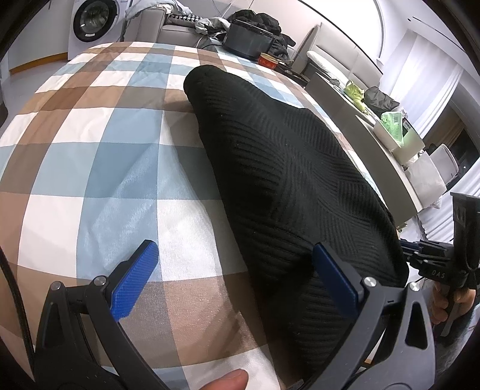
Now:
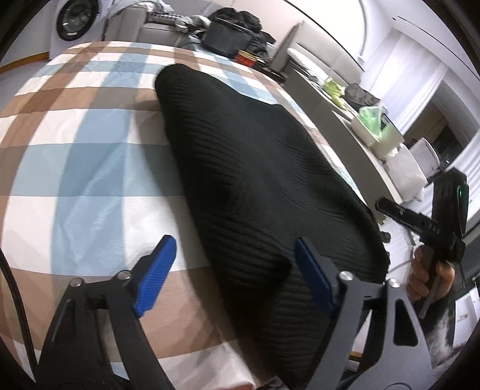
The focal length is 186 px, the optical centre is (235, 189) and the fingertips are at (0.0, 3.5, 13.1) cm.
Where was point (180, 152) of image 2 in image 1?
[216, 155]
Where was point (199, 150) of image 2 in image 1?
[238, 153]
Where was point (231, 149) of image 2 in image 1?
[268, 153]
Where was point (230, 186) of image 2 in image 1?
[273, 192]
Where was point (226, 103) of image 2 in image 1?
[258, 105]
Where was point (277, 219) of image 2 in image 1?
[314, 225]
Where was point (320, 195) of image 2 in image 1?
[350, 201]
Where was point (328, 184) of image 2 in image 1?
[357, 191]
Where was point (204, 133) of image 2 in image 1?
[241, 136]
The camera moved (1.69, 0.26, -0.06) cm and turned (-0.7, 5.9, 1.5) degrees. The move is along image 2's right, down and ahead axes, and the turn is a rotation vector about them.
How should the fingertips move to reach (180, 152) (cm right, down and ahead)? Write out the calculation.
Same point in image 1: (216, 155)
Lens distortion: too large to triangulate
Depth by eye ≈ 16.1 cm
Right of the camera ≈ -4.9 cm
Down from the camera ≈ -3.3 cm
From the fingertips = (right, down, depth) - fingertips = (-4.9, -3.3, 16.1) - (0.0, 3.5, 13.1) = (-4.9, -6.8, 3.0) cm
Between the fingers? no
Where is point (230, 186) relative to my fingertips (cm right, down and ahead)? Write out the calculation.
Same point in image 1: (273, 192)
Lens distortion: small
With the camera's turn undone = (273, 192) rotated by (0.7, -5.9, -1.5) degrees = (253, 189)
Parallax in x = 253 - 230 = 23 px
Pixels from centre = 253 - 235 = 18 px
Depth = (focal length * move right - pixels from centre * move ahead) / parallax = (186 * 1.69 - 18 * (-0.06)) / 23 = (314.34 - (-1.08)) / 23 = 315.42 / 23 = 13.7 cm
Right of the camera = (x - centre x) * depth / focal length = (230 - 235) * 13.7 / 186 = -0.4 cm
Down from the camera = (y - centre y) * depth / focal length = (186 - 189) * 13.7 / 186 = -0.2 cm
From the fingertips = (right, down, depth) - fingertips = (-0.4, -0.2, 13.7) - (0.0, 3.5, 13.1) = (-0.4, -3.7, 0.6) cm
Between the fingers? no
